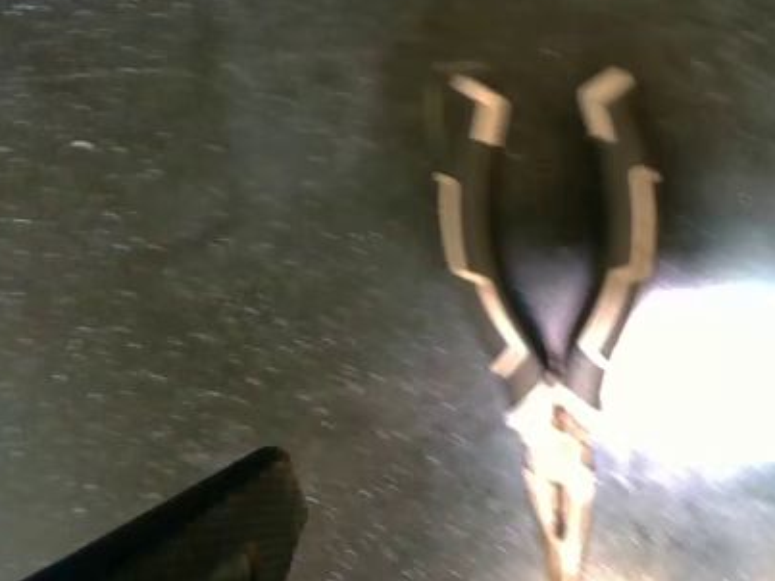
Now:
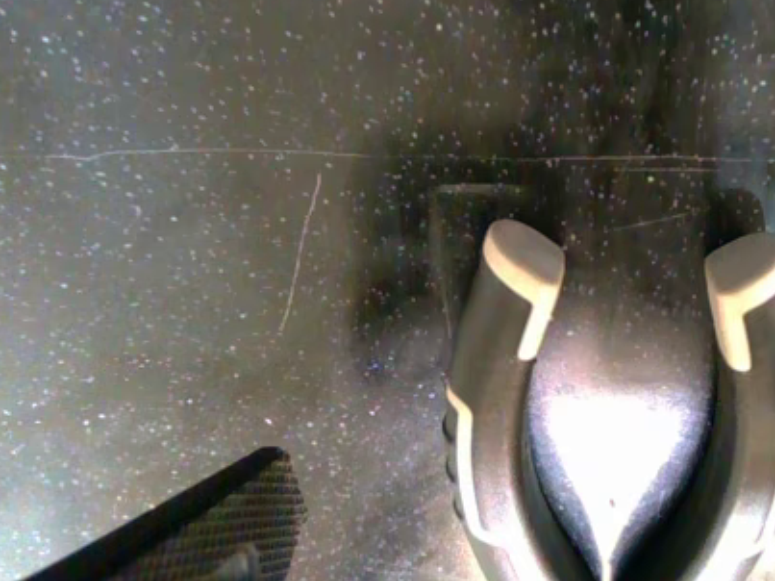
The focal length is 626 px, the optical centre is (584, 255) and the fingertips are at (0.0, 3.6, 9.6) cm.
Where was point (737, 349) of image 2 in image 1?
[604, 127]
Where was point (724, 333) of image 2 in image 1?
[596, 120]
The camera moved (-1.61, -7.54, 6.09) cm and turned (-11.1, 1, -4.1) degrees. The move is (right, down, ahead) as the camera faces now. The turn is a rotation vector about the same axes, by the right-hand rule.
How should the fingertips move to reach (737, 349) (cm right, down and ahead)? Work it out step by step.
Match in image 1: (604, 127)
Lens distortion: small
Without the rotation = (604, 127) rotated by (11.1, -1, 4.1) degrees = (608, -5)
Disparity in y = -5 - 349 = -354 px
Pixels from centre = -5 - 255 = -260 px
Depth = (focal length * move down - pixels from centre * move ahead) / disparity = (626 * (-7.54) - (-260) * 6.09) / (-354) = (-4720.04 - (-1583.4)) / (-354) = -3136.64 / (-354) = 8.9 cm
Right of the camera = (x - centre x) * depth / focal length = (737 - 584) * 8.9 / 626 = 2.2 cm
Down from the camera = (y - centre y) * depth / focal length = (349 - 255) * 8.9 / 626 = 1.3 cm
Offset = (right, down, depth) - fingertips = (2.2, 1.3, 8.9) - (0.0, 3.6, 9.6) = (2.2, -2.3, -0.7) cm
Between the fingers? no
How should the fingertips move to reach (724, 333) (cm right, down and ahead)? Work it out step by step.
Match in image 1: (596, 120)
Lens distortion: small
Without the rotation = (596, 120) rotated by (11.1, -1, 4.1) degrees = (600, -13)
Disparity in y = -13 - 333 = -346 px
Pixels from centre = -13 - 255 = -268 px
Depth = (focal length * move down - pixels from centre * move ahead) / disparity = (626 * (-7.54) - (-268) * 6.09) / (-346) = (-4720.04 - (-1632.12)) / (-346) = -3087.92 / (-346) = 8.9 cm
Right of the camera = (x - centre x) * depth / focal length = (724 - 584) * 8.9 / 626 = 2.0 cm
Down from the camera = (y - centre y) * depth / focal length = (333 - 255) * 8.9 / 626 = 1.1 cm
Offset = (right, down, depth) - fingertips = (2.0, 1.1, 8.9) - (0.0, 3.6, 9.6) = (2.0, -2.5, -0.7) cm
Between the fingers? no
